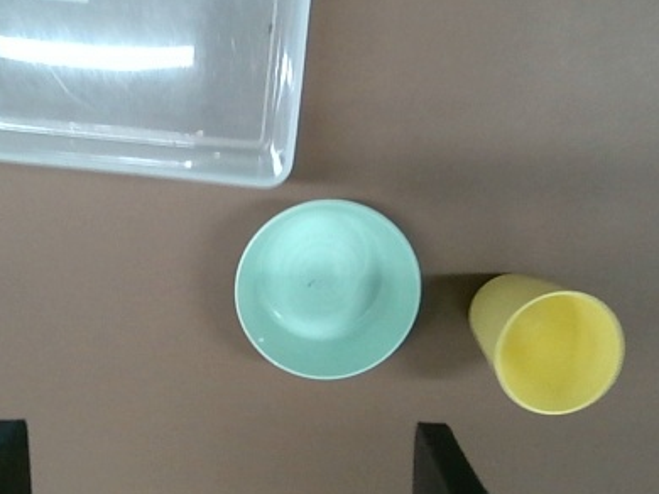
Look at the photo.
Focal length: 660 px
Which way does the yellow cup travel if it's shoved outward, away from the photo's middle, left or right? right
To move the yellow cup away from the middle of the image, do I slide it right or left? right
